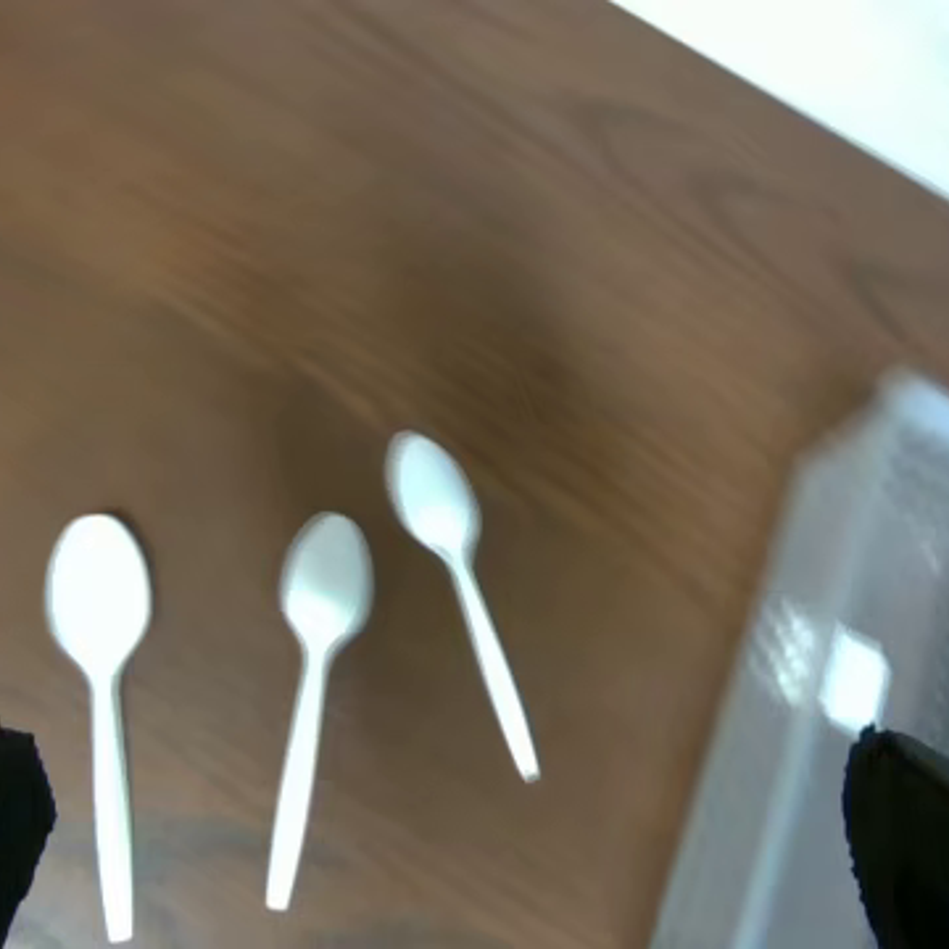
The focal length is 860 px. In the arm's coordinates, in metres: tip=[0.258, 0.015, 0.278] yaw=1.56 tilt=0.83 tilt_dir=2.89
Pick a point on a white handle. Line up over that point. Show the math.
White handle: pixel (486, 641)
Spot straight below the gripper: (262, 778)
Offset right in the picture ~ 0.098 m
Offset up in the picture ~ 0.061 m
Picture right, in the arm's axes = (cos(yaw), sin(yaw)) = (cos(1.56), sin(1.56)) = (0.011, 1.000)
Picture up, in the arm's axes = (-sin(yaw), cos(yaw)) = (-1.000, 0.011)
Move = offset right * picture right + offset up * picture up = 0.098 * (0.011, 1.000) + 0.061 * (-1.000, 0.011) = (-0.060, 0.099) m
Target = tip + move = (0.258, 0.015) + (-0.060, 0.099) = (0.198, 0.114) m
Length of the move = sqrt((-0.060)**2 + 0.099**2) = 0.116 m
Lined up before moving (within 0.02 m)? 0.116 >= 0.02, so no
